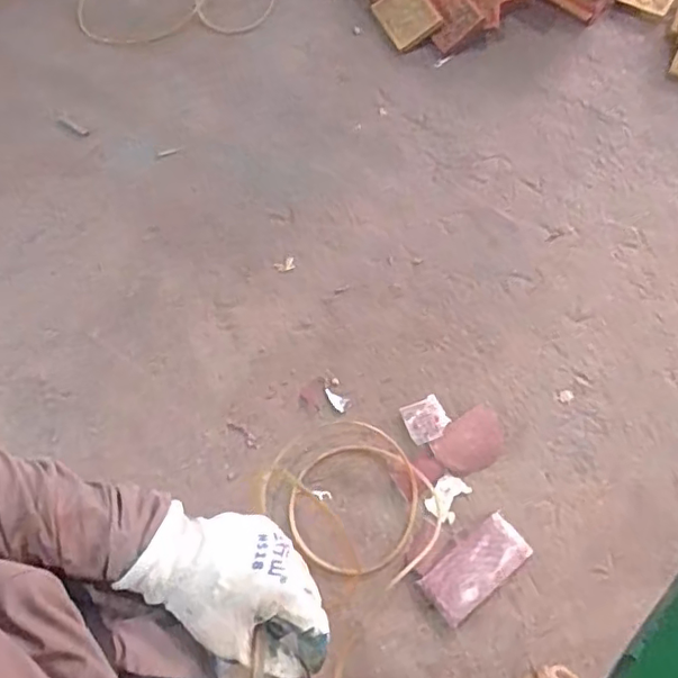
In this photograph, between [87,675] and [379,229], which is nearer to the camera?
[87,675]

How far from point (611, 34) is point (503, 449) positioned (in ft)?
3.811

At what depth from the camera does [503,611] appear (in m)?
1.242

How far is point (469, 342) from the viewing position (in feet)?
4.680

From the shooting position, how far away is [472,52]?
1.682 meters

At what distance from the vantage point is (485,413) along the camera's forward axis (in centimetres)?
136.2

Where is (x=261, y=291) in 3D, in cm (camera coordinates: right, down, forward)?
(-17.8, -10.8, 147.5)

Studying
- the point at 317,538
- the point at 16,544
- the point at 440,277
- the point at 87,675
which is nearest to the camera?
the point at 87,675

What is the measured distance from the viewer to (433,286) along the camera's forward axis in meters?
1.481

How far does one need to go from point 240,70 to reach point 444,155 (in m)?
0.600

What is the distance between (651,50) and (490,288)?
2.702 ft

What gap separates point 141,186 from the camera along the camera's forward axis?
1587mm

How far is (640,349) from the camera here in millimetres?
1408

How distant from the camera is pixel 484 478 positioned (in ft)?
4.341

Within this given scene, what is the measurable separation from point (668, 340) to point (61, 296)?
135.1 centimetres

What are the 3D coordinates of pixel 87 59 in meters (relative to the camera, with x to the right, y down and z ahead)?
(-0.643, -0.715, 1.635)

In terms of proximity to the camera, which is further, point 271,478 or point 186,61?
point 186,61

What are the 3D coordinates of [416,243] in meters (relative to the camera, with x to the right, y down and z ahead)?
(0.182, -0.224, 1.510)

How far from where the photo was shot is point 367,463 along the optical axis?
4.370ft

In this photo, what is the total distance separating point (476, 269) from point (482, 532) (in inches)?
22.89

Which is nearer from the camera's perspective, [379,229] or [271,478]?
[271,478]

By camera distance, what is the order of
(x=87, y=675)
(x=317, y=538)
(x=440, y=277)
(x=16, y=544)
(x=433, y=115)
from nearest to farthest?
(x=87, y=675) < (x=16, y=544) < (x=317, y=538) < (x=440, y=277) < (x=433, y=115)

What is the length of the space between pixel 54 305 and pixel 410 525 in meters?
0.913
